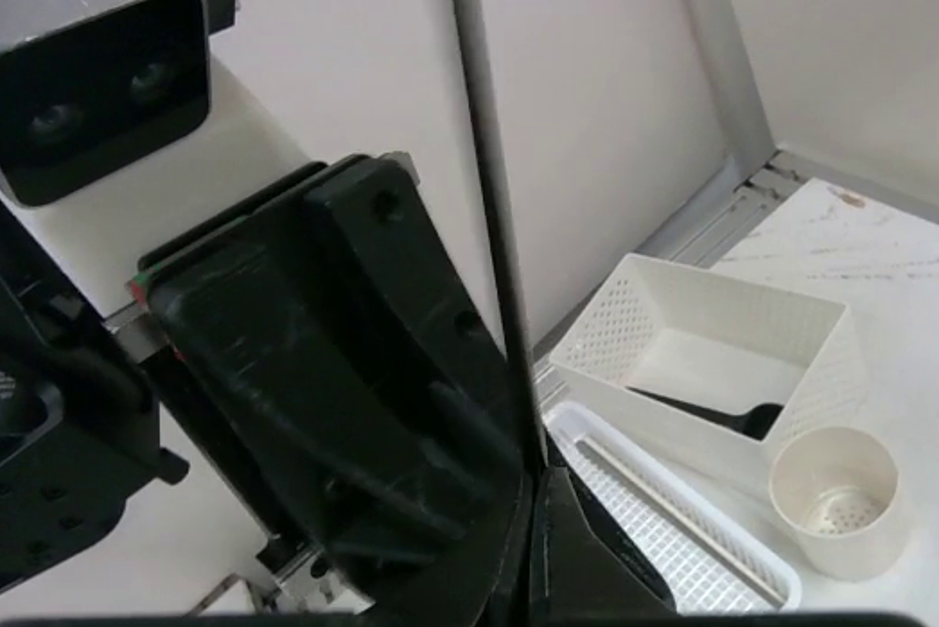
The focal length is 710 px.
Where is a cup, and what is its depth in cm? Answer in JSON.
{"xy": [835, 478], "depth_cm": 49.0}
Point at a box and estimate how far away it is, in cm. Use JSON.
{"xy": [702, 338], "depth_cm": 63.2}
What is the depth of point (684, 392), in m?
0.611
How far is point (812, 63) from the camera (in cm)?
63.0
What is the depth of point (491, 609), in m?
0.077
